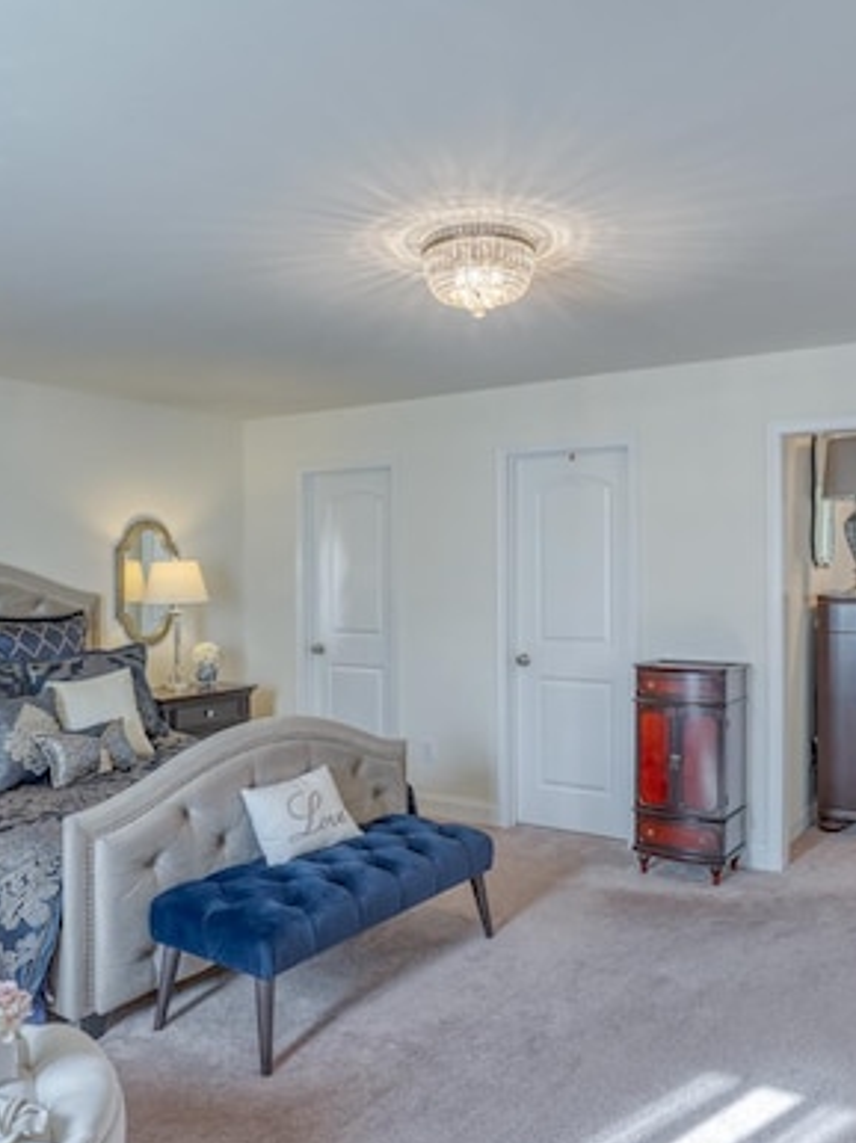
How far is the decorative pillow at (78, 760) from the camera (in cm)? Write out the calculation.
Edge pixels: (46, 764), (104, 745)
True size ≈ 22.9 cm
Size in the image = √((104 − 46)² + (764 − 745)²) = 61 px
Focal length ≈ 970 px
Depth = focal length × true size / size in the image = 970 × 22.9 / 61 = 364.1 cm
